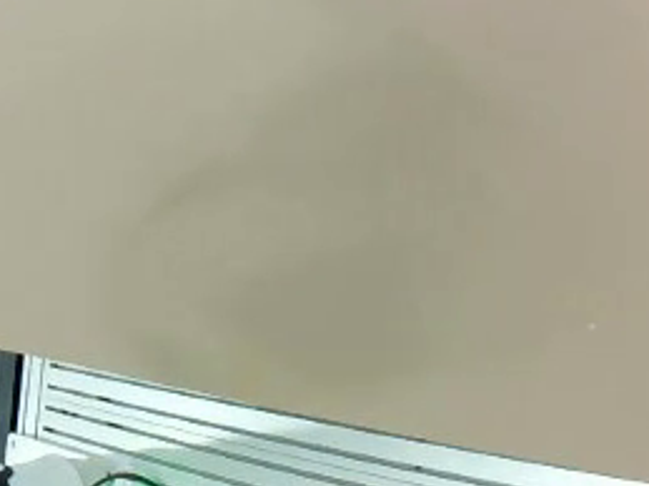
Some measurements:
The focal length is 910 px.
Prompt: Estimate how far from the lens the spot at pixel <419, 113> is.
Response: 75.2 cm

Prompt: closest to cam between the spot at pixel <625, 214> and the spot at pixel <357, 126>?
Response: the spot at pixel <625, 214>

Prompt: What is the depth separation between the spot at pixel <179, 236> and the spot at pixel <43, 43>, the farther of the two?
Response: 18.7 cm

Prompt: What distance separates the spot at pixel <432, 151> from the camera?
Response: 74.1 cm

